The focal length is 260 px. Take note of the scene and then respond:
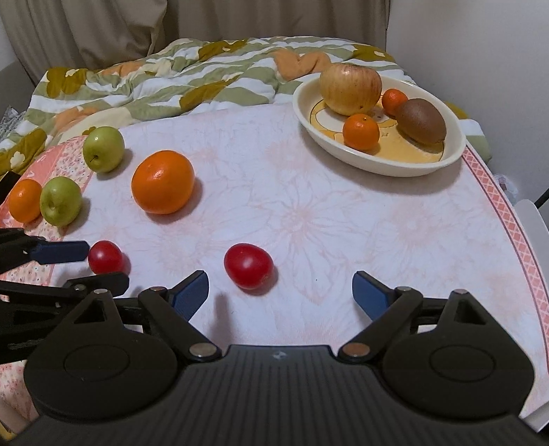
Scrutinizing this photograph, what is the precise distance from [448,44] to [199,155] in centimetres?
97.0

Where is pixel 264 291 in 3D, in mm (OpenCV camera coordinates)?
(-7, 48, 180)

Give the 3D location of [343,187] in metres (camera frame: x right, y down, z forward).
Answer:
(0.063, -0.032, 0.231)

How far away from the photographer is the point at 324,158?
253 millimetres

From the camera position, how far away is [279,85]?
728mm

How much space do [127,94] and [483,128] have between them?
1.246 metres

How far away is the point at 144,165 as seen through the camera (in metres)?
0.203

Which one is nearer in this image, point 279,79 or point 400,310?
point 400,310

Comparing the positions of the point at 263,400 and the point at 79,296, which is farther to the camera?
the point at 79,296

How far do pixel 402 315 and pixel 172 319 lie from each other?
7.2 centimetres

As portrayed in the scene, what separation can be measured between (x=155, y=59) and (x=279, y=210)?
3.796 ft

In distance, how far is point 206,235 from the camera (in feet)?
0.688

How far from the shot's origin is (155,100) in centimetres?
70.6

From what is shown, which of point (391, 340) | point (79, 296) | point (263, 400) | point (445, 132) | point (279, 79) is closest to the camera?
point (263, 400)

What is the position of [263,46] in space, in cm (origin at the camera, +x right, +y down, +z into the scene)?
(-4.9, -72.9, 90.6)

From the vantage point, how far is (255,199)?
22.8 cm

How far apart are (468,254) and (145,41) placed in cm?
153.1

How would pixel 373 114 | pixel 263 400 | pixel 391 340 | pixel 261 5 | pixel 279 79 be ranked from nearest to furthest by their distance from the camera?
pixel 263 400 < pixel 391 340 < pixel 373 114 < pixel 279 79 < pixel 261 5

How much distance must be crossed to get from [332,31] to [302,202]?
56.25 inches

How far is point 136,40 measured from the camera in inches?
38.85

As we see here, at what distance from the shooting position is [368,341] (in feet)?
0.201

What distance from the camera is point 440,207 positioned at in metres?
0.210

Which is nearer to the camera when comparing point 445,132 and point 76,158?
point 445,132
